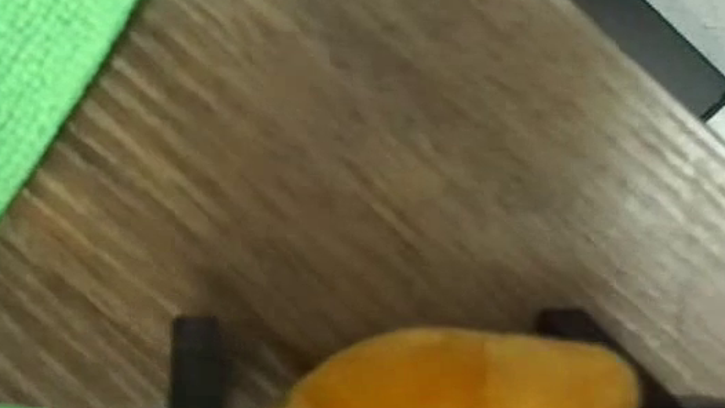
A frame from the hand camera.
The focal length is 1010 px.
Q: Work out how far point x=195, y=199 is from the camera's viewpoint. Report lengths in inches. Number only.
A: 6.6
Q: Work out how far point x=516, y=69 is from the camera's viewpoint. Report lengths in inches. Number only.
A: 6.7
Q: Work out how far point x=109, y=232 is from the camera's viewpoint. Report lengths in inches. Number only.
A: 6.6
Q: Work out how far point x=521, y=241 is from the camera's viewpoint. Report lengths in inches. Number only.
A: 6.9
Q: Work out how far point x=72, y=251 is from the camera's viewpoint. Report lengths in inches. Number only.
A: 6.6
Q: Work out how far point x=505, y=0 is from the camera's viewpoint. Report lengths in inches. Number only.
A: 6.7
